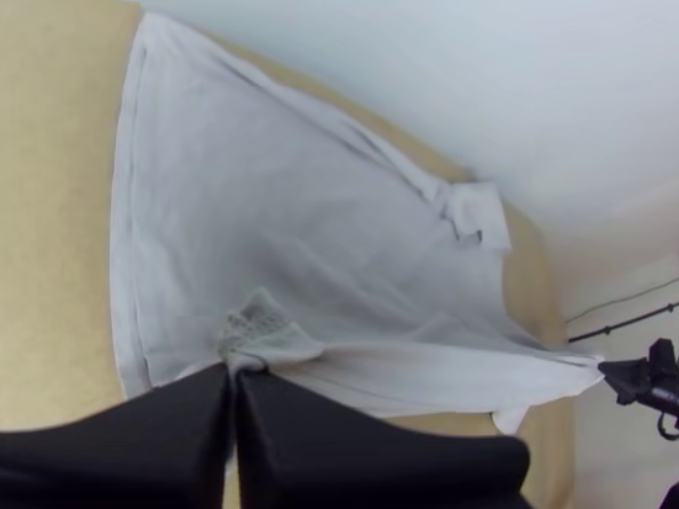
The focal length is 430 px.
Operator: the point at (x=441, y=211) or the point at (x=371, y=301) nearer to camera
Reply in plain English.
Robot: Going with the point at (x=371, y=301).
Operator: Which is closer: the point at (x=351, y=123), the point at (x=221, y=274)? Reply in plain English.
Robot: The closer one is the point at (x=221, y=274).
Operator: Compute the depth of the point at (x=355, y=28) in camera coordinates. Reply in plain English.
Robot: The point at (x=355, y=28) sits about 18.0 inches away.
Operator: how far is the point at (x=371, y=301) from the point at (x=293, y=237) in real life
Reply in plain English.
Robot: I'd say 4.0 inches.
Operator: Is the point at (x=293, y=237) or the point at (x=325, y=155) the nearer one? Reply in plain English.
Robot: I'd say the point at (x=293, y=237).
